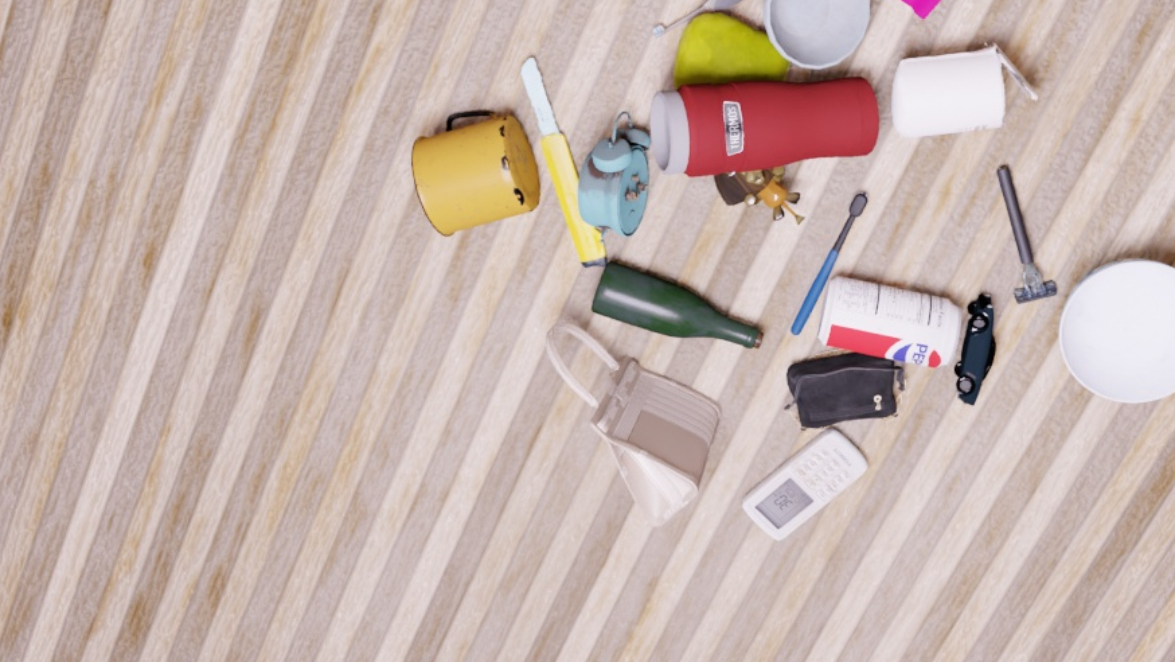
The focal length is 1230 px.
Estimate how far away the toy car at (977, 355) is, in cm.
123.8
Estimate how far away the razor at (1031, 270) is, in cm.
121.5
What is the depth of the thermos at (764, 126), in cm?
114.9
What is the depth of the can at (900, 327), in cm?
122.3
